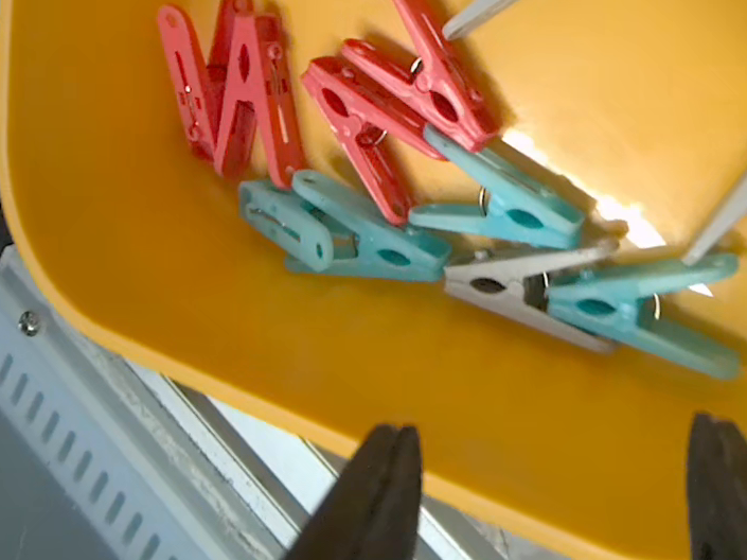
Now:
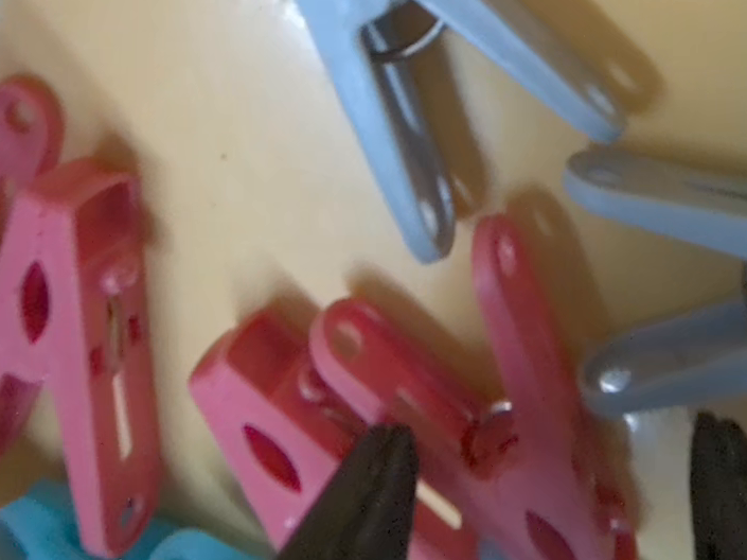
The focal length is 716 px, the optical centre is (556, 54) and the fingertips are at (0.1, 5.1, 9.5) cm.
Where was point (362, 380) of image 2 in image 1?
[368, 60]
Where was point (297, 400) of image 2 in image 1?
[343, 77]
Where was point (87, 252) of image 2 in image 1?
[261, 38]
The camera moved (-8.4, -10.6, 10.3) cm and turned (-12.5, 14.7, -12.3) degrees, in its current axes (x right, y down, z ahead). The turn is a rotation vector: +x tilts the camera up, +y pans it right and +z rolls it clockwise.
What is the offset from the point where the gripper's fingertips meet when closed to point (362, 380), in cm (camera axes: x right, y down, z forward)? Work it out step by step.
Match in image 1: (368, 60)
Lens distortion: small
Corrected for the turn = (368, 60) rotated by (12.5, -14.7, 12.3) degrees = (165, -175)
Parallax in y = -175 - 380 = -555 px
Pixels from centre = -175 - 54 = -229 px
Depth = (focal length * move down - pixels from centre * move ahead) / parallax = (716 * (-10.6) - (-229) * 10.3) / (-555) = (-7589.6 - (-2358.7)) / (-555) = -5230.9 / (-555) = 9.4 cm
Right of the camera ≈ -2.6 cm
Down from the camera ≈ 4.0 cm
Offset = (right, down, depth) - fingertips = (-2.6, 4.0, 9.4) - (0.1, 5.1, 9.5) = (-2.7, -1.1, -0.1) cm
Would closing now pinch that exact spot? maybe
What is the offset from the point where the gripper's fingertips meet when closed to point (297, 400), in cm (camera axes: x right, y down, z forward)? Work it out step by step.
Match in image 1: (343, 77)
Lens distortion: small
Corrected for the turn = (343, 77) rotated by (12.5, -14.7, 12.3) degrees = (131, -163)
Parallax in y = -163 - 400 = -563 px
Pixels from centre = -163 - 54 = -217 px
Depth = (focal length * move down - pixels from centre * move ahead) / parallax = (716 * (-10.6) - (-217) * 10.3) / (-563) = (-7589.6 - (-2235.1)) / (-563) = -5354.5 / (-563) = 9.5 cm
Right of the camera ≈ -3.5 cm
Down from the camera ≈ 4.3 cm
Offset = (right, down, depth) - fingertips = (-3.5, 4.3, 9.5) - (0.1, 5.1, 9.5) = (-3.6, -0.8, 0.0) cm
Would closing now pinch that exact spot? maybe
